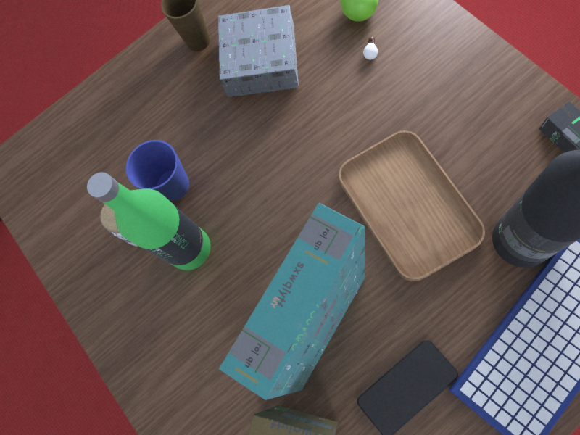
**Question:** Is the cup at pixel (157, 170) more than 600 millimeters from where the picture was taken?
(A) No
(B) Yes
**Answer:** B

**Question:** So how much further back is the bulb at pixel (370, 49) than the keyboard at pixel (531, 354), then?
(A) 85 millimeters
(B) 174 millimeters
(C) 358 millimeters
(D) 738 millimeters
**Answer:** B

**Question:** Does the camera see the spot at pixel (572, 234) at a greater distance than the box at pixel (300, 307)?
(A) Yes
(B) No
**Answer:** A

**Question:** I'd like the distance from the camera to the spot at pixel (72, 215).
(A) 213 millimeters
(B) 436 millimeters
(C) 894 millimeters
**Answer:** C

